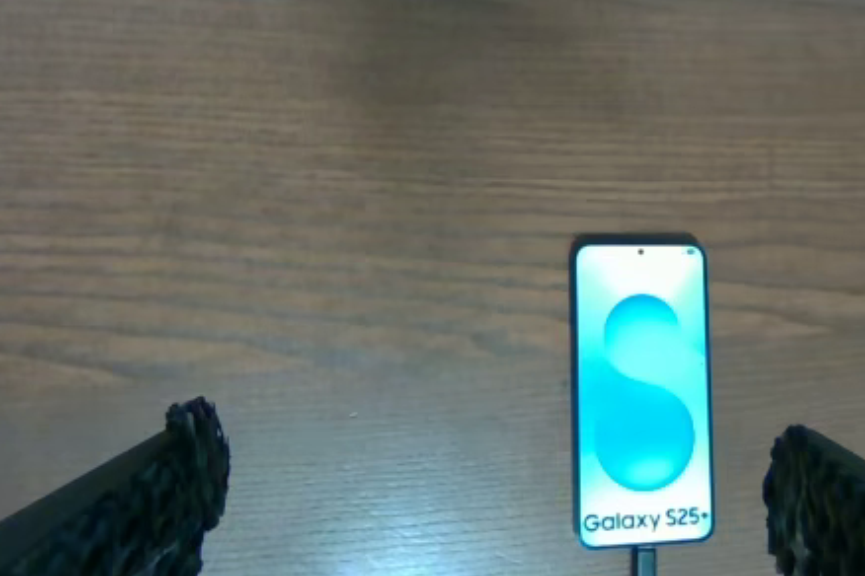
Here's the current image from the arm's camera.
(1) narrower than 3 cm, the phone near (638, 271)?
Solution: no
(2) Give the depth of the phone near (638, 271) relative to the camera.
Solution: 34.3 cm
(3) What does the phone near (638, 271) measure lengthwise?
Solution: 16.1 cm
